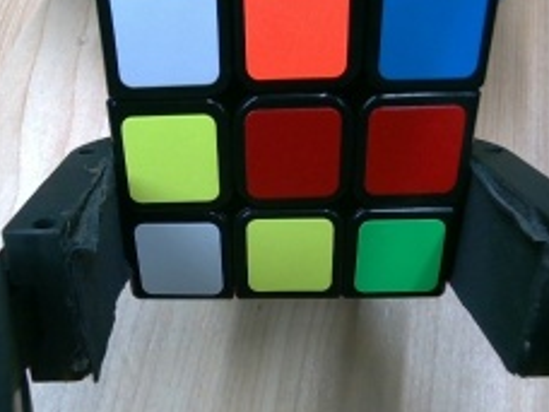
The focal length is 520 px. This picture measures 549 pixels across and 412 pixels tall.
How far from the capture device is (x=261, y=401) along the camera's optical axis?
0.126 metres

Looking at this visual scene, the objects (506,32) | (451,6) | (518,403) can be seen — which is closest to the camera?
(451,6)

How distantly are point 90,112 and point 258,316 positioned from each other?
0.086 metres

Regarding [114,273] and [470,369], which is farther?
[470,369]

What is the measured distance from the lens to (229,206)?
0.289 ft

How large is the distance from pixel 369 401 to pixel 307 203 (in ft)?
0.204

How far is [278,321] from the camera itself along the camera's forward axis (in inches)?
5.27

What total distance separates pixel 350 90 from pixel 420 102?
1.1cm

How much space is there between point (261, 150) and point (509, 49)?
4.66 inches

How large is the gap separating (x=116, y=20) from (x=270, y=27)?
23mm

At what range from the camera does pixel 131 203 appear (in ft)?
0.290

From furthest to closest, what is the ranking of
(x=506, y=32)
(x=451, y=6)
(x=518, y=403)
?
1. (x=506, y=32)
2. (x=518, y=403)
3. (x=451, y=6)

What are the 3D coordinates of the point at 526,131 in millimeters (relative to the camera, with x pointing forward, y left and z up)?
(153, -72, 22)

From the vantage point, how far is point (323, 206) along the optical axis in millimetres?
87

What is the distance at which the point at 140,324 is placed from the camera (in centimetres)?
13.5

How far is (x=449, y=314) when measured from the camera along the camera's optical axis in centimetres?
13.2

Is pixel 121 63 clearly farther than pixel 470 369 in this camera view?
No

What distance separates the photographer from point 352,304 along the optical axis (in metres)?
0.135

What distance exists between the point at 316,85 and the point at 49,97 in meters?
0.121

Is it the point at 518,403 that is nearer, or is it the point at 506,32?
the point at 518,403

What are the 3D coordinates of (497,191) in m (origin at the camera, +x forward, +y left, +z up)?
(0.080, -0.033, 0.002)

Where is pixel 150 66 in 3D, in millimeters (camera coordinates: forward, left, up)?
(79, 19, 21)

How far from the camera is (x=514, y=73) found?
16.1 cm
